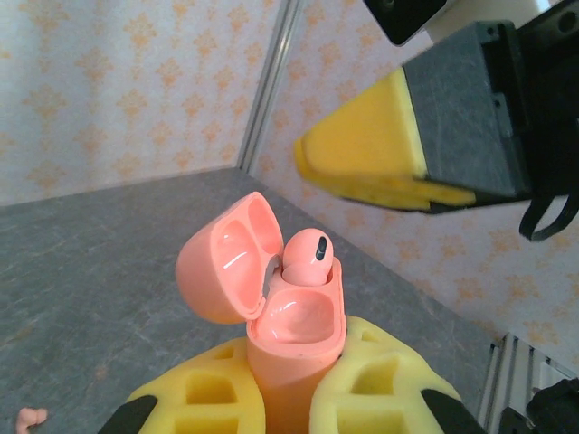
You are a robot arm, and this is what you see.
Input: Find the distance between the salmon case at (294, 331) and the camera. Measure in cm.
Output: 8.0 centimetres.
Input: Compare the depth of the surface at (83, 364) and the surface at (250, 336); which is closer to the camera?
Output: The surface at (250, 336).
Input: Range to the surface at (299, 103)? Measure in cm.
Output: 86.0 centimetres.
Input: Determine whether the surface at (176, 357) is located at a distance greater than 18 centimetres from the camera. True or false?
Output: True.
